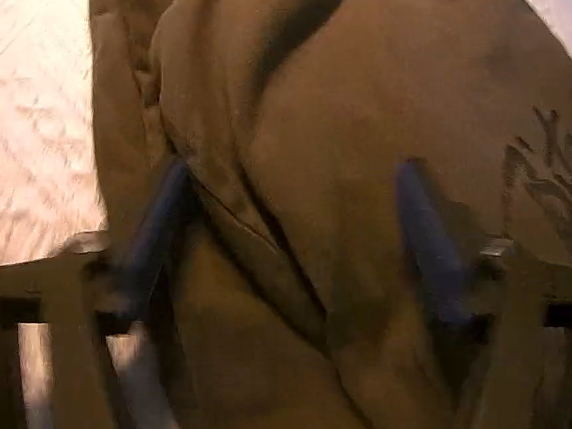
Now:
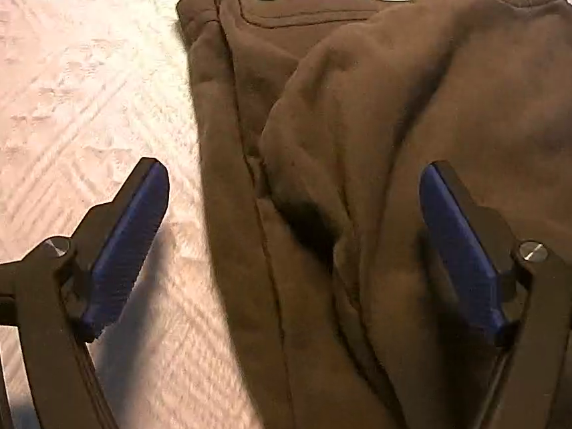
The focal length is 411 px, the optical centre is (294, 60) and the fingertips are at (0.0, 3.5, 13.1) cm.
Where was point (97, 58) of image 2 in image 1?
[9, 3]
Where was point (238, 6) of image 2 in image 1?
out of view
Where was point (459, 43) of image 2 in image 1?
out of view
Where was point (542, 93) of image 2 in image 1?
[451, 18]
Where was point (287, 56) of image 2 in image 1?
out of view
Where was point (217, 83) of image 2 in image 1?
[111, 13]
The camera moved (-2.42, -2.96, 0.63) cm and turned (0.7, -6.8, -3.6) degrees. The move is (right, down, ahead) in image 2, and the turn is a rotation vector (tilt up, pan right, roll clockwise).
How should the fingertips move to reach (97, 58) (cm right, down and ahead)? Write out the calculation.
Same point in image 1: (9, 3)
Lens distortion: too large to triangulate
Depth by eye ≈ 15.7 cm
Right of the camera ≈ -8.2 cm
Down from the camera ≈ -0.1 cm
Offset = (right, down, depth) - fingertips = (-8.2, -0.1, 15.7) - (0.0, 3.5, 13.1) = (-8.2, -3.6, 2.6) cm
Between the fingers? no
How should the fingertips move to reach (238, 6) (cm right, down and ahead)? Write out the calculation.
Same point in image 1: out of view, so can't triangulate
Depth by eye ≈ 17.3 cm
Right of the camera = (x - centre x) · depth / focal length = (238 - 294) · 17.3 / 411 = -2.4 cm
Down from the camera = (y - centre y) · depth / focal length = (6 - 60) · 17.3 / 411 = -2.3 cm
Offset = (right, down, depth) - fingertips = (-2.4, -2.3, 17.3) - (0.0, 3.5, 13.1) = (-2.4, -5.8, 4.2) cm
Between the fingers? no
